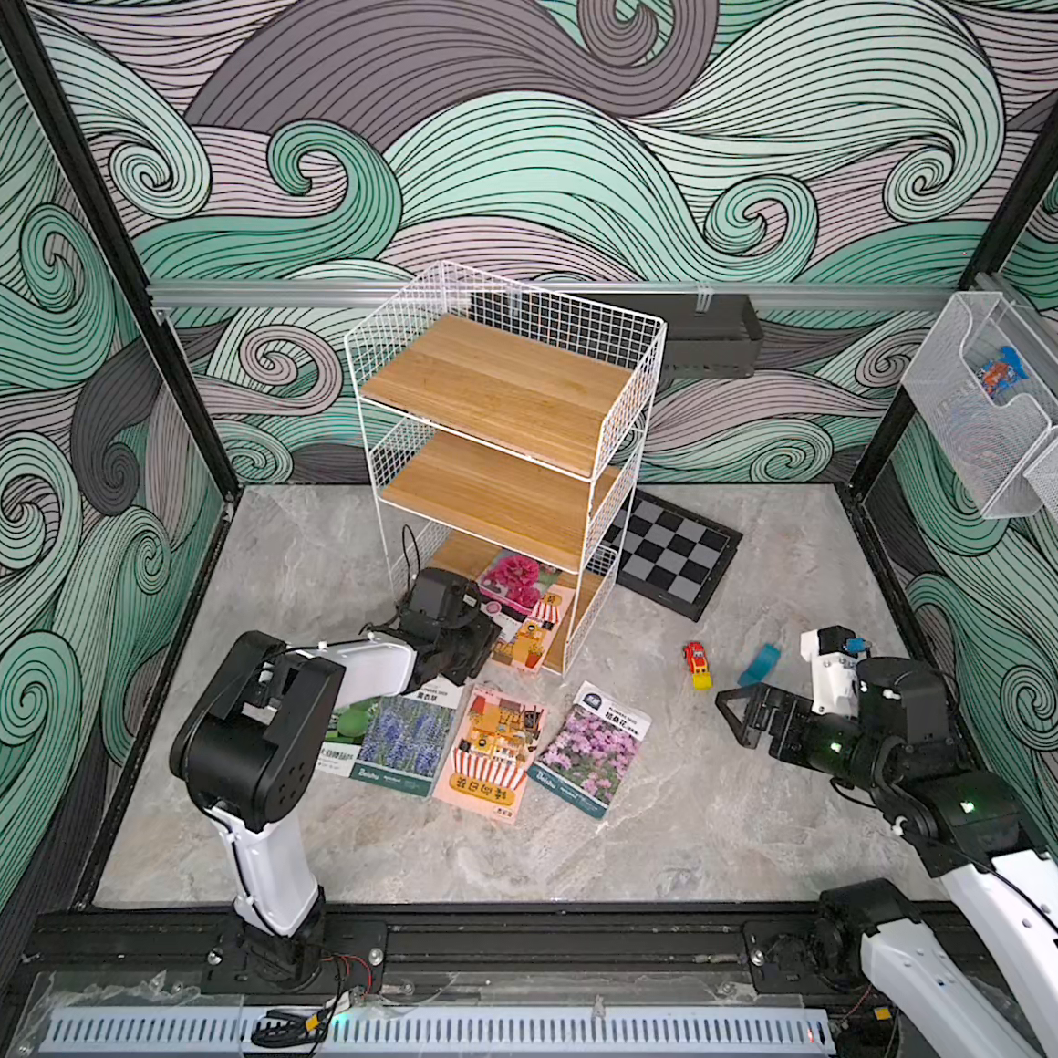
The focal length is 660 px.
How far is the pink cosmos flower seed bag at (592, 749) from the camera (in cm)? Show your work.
Physical size ≈ 11.8 cm
Opposite edges: (553, 728), (632, 770)
Size in the image = √((632 - 553)² + (770 - 728)²) = 89 px
Distance from the camera = focal length × physical size / size in the image = 660 × 11.8 / 89 = 87.5 cm
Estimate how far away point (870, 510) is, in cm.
126.6
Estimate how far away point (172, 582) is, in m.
1.094
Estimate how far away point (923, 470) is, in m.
1.098
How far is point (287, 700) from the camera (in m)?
0.512
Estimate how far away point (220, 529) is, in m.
1.246
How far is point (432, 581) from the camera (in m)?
0.784
